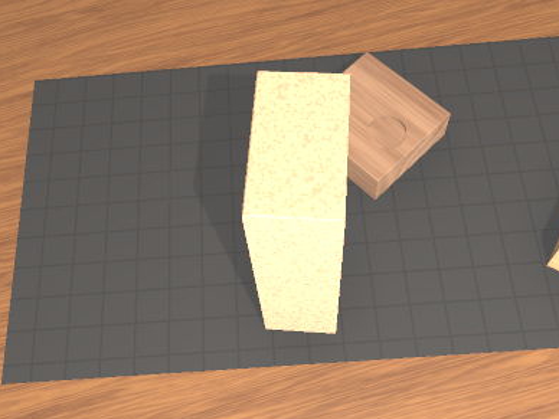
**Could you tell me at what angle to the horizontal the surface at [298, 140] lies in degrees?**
0 degrees

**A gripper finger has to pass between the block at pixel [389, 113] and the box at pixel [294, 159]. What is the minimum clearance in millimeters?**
33 millimetres

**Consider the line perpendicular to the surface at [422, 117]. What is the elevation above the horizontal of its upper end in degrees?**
90 degrees

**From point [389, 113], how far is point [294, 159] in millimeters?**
220 millimetres

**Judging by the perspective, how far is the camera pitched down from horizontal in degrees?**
65 degrees

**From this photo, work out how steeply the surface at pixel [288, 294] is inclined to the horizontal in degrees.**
90 degrees

